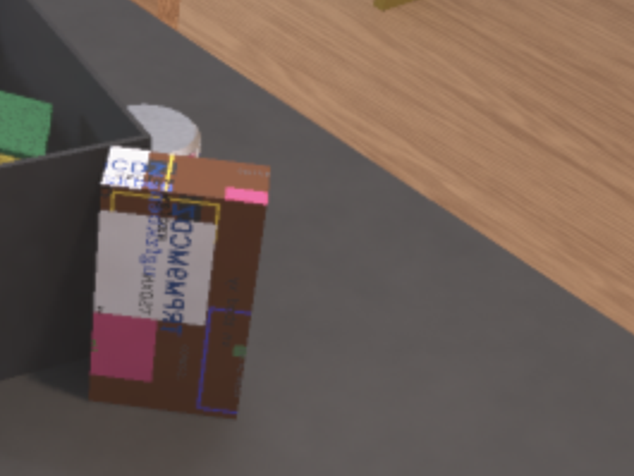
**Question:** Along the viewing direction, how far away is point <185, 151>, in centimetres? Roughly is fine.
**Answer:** 100 centimeters.

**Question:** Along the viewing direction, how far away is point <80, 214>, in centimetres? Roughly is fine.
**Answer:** 90 centimeters.

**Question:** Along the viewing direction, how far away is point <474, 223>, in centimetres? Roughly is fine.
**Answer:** 284 centimeters.

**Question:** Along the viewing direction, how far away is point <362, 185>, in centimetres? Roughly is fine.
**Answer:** 119 centimeters.

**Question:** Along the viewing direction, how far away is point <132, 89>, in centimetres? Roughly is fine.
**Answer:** 127 centimeters.

